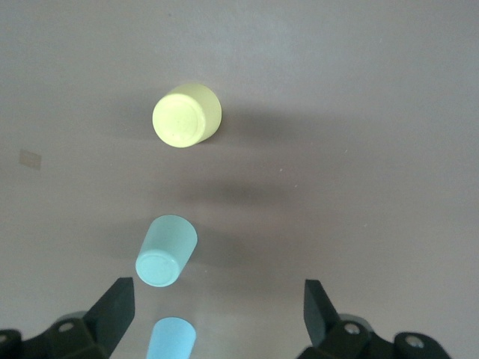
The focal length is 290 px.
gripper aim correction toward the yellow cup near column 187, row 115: Left 0.043 m / up 0.110 m.
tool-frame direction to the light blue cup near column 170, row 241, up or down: Down.
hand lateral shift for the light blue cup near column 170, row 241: Left 0.081 m.
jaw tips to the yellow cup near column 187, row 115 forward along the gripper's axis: 0.148 m.
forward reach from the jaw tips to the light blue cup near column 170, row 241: 0.216 m.
